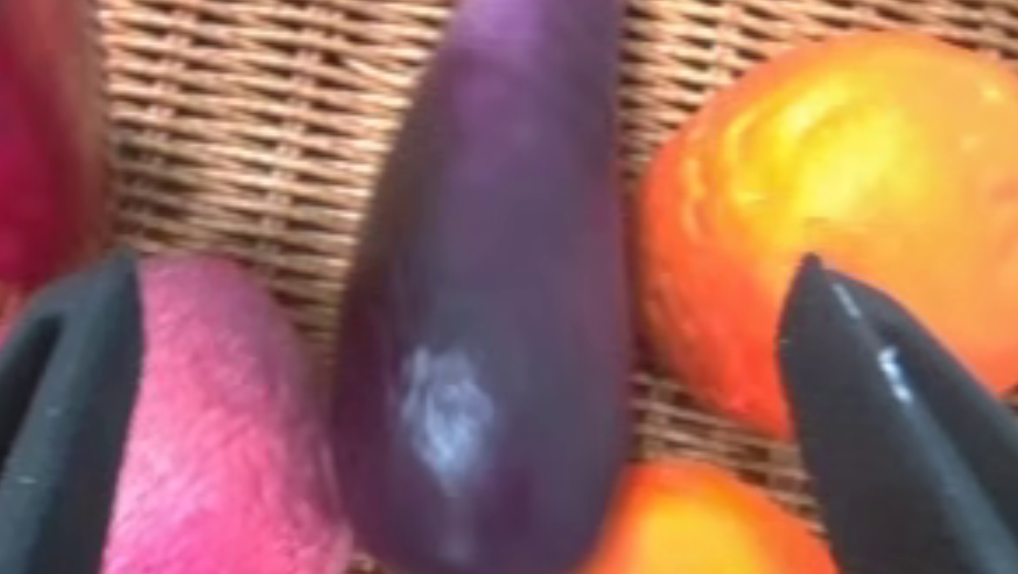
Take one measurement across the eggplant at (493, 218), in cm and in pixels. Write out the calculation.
Actual span: about 4.3 cm
Edge pixels: (365, 218), (620, 218)
Span in the image = 620 - 365 = 255 px
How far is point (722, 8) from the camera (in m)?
0.256
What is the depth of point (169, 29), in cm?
24.0
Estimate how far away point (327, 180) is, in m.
0.240
